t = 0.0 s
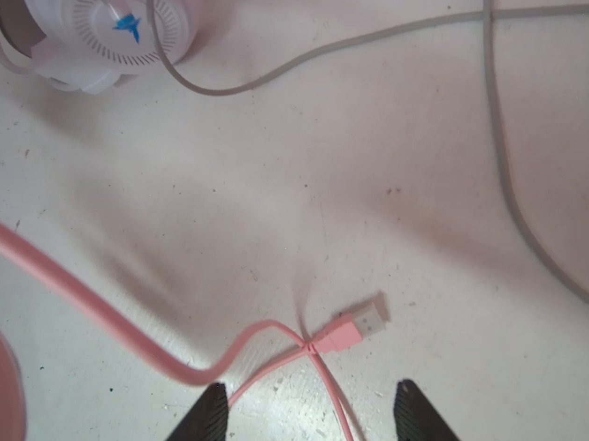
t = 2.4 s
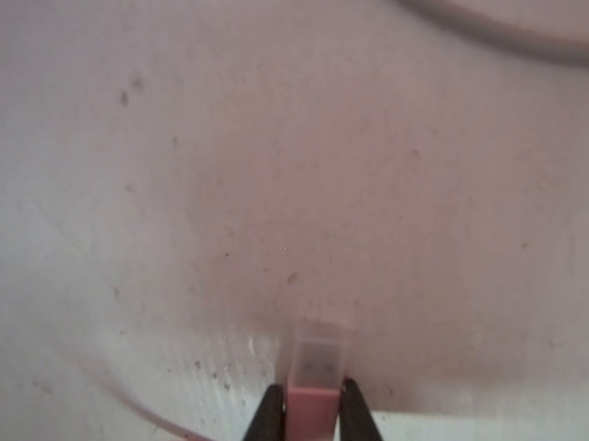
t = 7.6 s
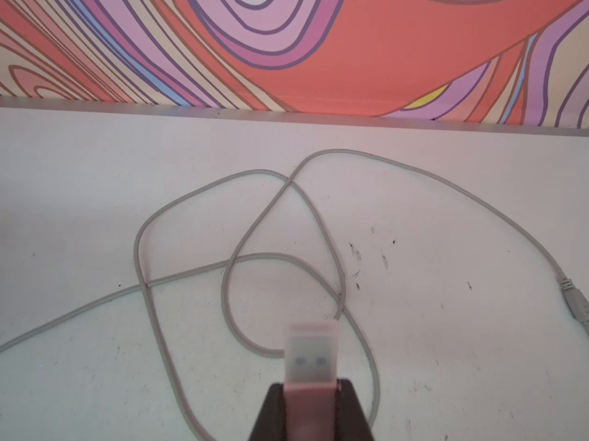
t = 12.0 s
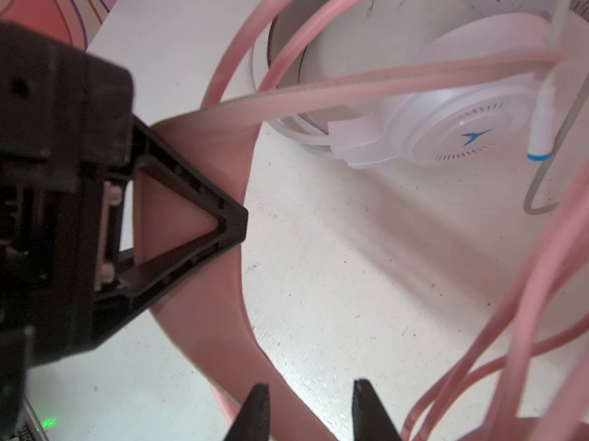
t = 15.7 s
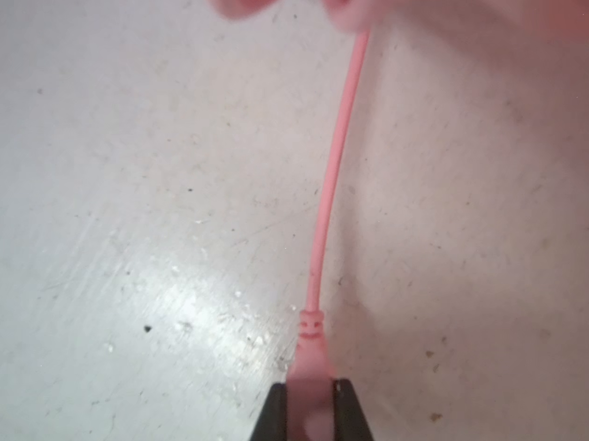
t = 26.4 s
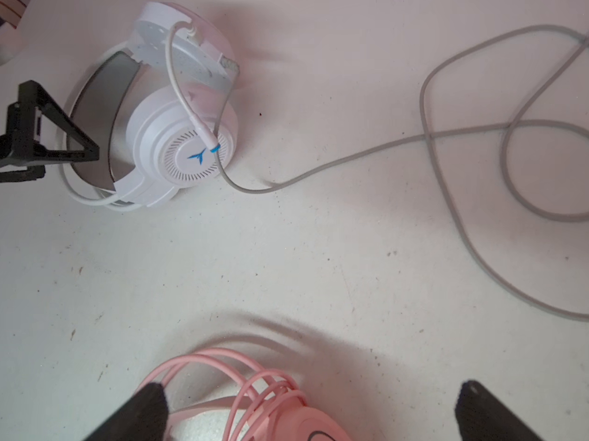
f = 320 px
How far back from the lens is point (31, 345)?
364 mm.
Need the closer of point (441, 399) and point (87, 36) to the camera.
Point (441, 399).
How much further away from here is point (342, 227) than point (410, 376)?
44 mm.
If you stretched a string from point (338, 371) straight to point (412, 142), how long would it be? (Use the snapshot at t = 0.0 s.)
138 mm.
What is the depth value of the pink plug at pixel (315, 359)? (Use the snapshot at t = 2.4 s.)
94 mm.
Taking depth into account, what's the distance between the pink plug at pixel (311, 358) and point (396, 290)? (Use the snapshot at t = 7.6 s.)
190 mm.
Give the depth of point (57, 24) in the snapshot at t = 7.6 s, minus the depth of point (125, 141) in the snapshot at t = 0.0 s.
74 mm.
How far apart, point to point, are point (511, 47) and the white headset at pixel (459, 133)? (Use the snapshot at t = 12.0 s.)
45 mm.
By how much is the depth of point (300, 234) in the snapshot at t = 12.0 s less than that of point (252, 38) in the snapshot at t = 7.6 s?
74 mm.
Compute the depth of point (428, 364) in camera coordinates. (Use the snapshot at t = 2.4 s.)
88 mm.
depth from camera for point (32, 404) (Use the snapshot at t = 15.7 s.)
132 mm.
